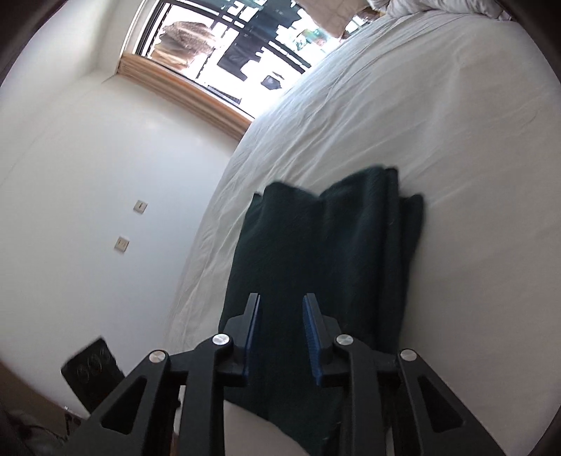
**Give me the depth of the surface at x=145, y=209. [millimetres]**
About 1362 mm

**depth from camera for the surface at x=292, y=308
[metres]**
About 0.206 m

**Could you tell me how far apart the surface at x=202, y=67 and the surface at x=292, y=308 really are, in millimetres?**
About 3569 mm

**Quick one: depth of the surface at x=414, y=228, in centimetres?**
About 15.0 cm

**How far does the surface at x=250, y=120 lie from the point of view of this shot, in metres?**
About 2.085 m

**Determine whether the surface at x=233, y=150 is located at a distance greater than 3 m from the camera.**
No

